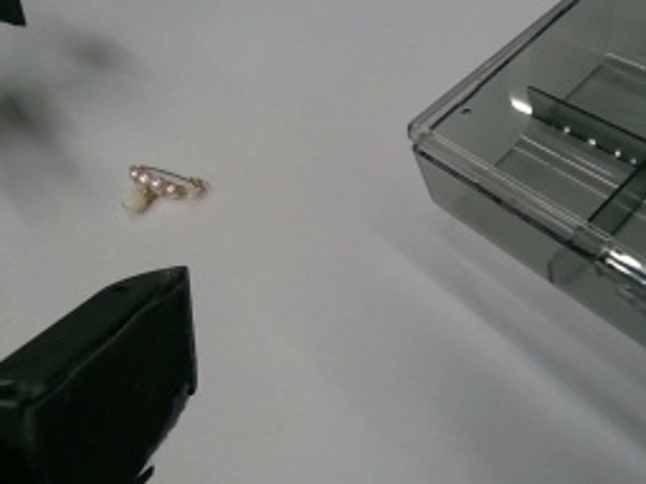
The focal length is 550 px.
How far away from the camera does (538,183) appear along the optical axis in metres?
0.220

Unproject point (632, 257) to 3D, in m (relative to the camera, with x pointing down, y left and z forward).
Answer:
(0.004, -0.084, 0.140)

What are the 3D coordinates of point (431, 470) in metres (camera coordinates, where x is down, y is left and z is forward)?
(0.075, -0.036, 0.177)

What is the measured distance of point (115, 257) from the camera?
0.948ft

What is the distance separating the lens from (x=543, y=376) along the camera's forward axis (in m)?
0.179

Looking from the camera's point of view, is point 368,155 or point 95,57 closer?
point 368,155

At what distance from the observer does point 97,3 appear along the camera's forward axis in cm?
45.7

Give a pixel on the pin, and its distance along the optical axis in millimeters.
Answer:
(163, 183), 299 millimeters

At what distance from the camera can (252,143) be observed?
11.78 inches

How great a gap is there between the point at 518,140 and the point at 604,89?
0.155 ft

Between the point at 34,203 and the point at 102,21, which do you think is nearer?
the point at 34,203

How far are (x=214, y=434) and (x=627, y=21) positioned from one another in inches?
9.60

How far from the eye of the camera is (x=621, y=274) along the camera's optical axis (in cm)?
14.1

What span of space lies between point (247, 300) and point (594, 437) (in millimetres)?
147

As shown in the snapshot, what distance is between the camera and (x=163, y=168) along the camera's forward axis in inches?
12.37

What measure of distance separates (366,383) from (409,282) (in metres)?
0.044

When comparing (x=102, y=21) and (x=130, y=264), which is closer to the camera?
(x=130, y=264)

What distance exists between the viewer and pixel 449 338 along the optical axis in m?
0.199
